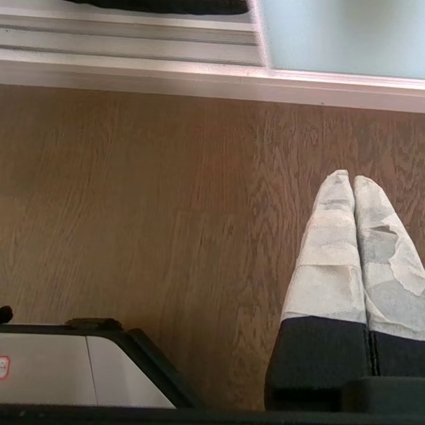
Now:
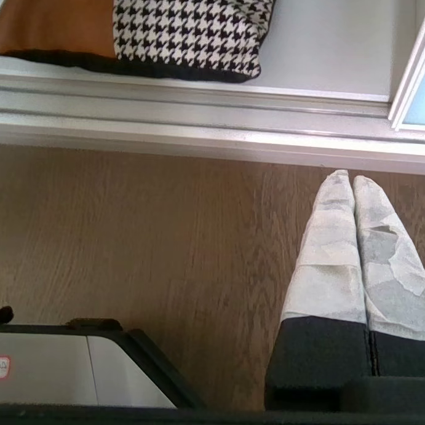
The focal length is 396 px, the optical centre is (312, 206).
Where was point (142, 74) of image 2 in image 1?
[149, 9]
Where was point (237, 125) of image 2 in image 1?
[241, 61]
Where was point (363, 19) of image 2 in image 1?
out of view
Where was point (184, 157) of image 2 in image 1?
[189, 97]
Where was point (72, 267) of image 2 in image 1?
[82, 199]
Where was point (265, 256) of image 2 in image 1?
[268, 188]
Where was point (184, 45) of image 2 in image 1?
out of view
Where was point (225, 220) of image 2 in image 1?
[229, 155]
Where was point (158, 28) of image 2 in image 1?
out of view
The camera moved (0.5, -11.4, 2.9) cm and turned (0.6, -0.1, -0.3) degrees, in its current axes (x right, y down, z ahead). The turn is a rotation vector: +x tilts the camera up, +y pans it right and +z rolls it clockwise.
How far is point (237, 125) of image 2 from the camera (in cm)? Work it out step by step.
Same point in image 1: (241, 61)
Lens distortion: small
With the camera's turn undone = (241, 61) rotated by (-0.6, 0.1, 0.3) degrees = (243, 65)
Disparity in y = 65 − 125 = -60 px
Pixels from centre = 65 − 206 = -141 px
Depth = (focal length × move down − pixels from centre × move ahead) ÷ disparity = (396 × (-11.4) − (-141) × 2.9) ÷ (-60) = (-4514.4 − (-408.9)) ÷ (-60) = -4105.5 ÷ (-60) = 68.4 cm
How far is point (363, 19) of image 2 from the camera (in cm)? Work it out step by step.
Same point in image 1: out of view, so can't triangulate
Depth ≈ 70.4 cm
